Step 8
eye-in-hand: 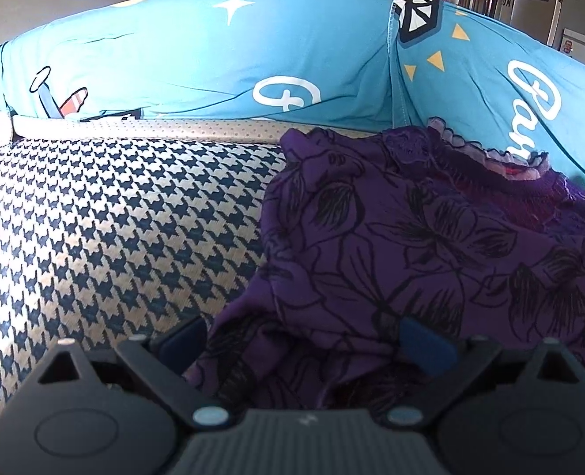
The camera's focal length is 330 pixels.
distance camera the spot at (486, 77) Approximately 28 cm.
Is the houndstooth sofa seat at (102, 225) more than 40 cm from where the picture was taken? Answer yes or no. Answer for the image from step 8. no
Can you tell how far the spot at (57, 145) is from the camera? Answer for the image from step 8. It's about 35 cm away.
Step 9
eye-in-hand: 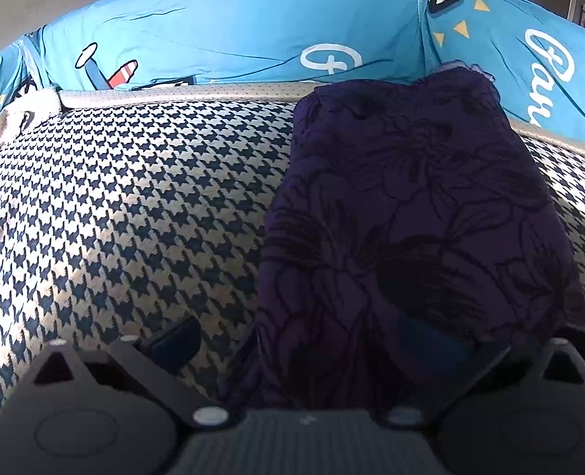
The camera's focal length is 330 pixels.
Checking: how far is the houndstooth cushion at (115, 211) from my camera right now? Roughly 26 cm from the viewpoint.
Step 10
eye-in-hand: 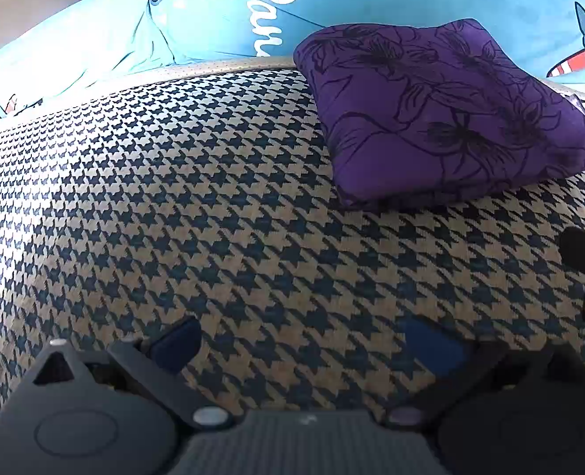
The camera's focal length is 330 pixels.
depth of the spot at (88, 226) I'd estimate 25 cm.
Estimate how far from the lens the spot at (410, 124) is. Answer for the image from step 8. About 32 cm.
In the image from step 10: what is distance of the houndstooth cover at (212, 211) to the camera Depth: 24 cm.
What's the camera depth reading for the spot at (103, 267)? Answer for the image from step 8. 22 cm from the camera.
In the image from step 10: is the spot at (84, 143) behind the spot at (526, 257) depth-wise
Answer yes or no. yes
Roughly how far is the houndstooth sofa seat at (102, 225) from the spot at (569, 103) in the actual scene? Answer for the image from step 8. Around 52 cm, point to point.
